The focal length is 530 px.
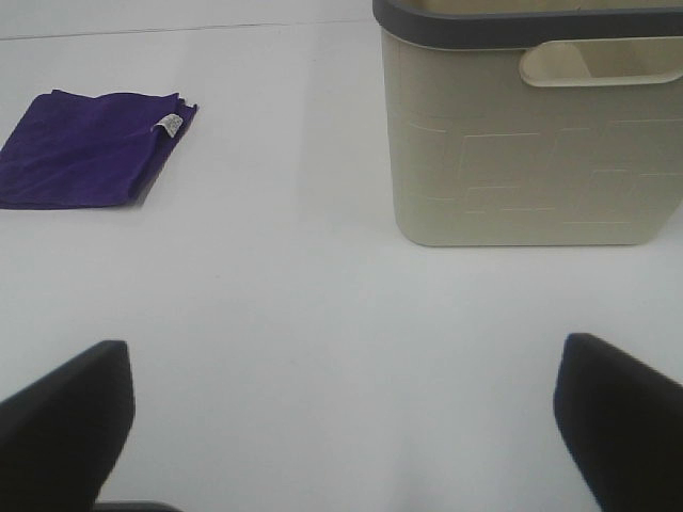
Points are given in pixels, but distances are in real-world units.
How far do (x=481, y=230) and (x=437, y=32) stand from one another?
18.3 cm

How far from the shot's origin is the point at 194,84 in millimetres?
619

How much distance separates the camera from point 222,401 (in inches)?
14.74

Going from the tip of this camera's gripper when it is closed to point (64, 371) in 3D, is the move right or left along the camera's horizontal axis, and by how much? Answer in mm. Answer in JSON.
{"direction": "left", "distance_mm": 51}

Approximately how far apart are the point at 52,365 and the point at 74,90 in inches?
14.13

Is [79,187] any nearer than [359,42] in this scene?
Yes

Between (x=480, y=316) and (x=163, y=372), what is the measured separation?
23.9 centimetres

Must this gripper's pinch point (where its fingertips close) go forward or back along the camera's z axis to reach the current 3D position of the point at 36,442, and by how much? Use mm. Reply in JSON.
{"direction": "back", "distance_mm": 35}

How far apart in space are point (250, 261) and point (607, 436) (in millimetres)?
372

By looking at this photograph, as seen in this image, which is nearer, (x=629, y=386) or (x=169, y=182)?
(x=629, y=386)

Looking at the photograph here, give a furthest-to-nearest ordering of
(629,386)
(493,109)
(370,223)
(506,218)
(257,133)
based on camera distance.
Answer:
(257,133)
(370,223)
(506,218)
(493,109)
(629,386)

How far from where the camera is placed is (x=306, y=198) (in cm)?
49.6

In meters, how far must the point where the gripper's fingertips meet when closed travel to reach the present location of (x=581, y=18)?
0.241

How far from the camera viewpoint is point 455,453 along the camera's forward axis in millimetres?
344

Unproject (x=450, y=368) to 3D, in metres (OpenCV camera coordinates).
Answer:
(0.078, 0.093, 0.382)

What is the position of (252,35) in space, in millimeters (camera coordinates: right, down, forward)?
(-113, -256, 681)

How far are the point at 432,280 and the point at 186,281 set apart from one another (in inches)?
7.96

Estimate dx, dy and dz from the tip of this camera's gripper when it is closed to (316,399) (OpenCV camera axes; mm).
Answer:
(-18, 81, 252)

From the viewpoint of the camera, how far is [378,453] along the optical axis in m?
0.347

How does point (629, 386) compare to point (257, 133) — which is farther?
point (257, 133)

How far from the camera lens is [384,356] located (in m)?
0.390

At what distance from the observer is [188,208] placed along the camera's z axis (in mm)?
495

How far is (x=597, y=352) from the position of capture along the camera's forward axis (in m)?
0.107

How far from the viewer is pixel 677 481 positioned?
0.083m

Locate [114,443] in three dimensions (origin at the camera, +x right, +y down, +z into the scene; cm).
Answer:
(-4.7, 4.3, 11.2)

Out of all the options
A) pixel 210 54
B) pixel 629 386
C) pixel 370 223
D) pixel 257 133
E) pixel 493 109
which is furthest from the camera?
pixel 210 54

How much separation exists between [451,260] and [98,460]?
0.365 m
